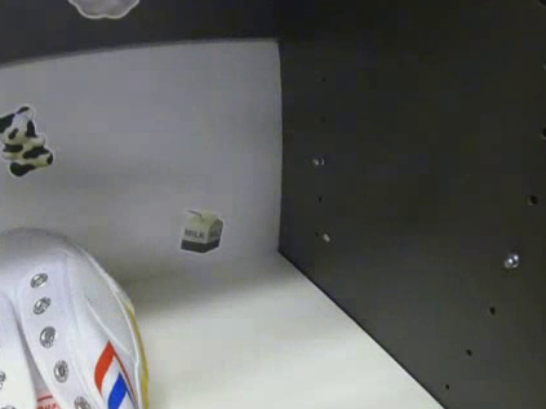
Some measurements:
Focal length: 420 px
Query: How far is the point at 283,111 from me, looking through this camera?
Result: 12.8 inches
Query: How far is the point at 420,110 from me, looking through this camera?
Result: 8.1 inches
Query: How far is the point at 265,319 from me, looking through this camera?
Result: 11.5 inches
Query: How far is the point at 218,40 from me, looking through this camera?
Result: 11.2 inches
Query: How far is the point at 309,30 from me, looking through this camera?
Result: 10.5 inches
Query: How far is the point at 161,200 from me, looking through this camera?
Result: 12.2 inches
